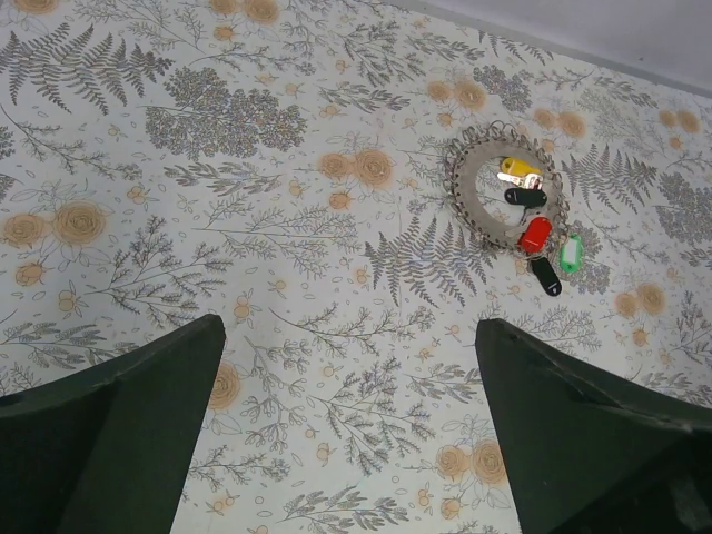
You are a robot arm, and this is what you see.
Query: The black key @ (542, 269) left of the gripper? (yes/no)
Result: no
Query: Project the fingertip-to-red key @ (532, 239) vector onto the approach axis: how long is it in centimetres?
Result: 24.5 centimetres
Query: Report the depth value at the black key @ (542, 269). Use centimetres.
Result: 47.4 centimetres
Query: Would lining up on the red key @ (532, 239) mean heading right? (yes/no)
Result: yes
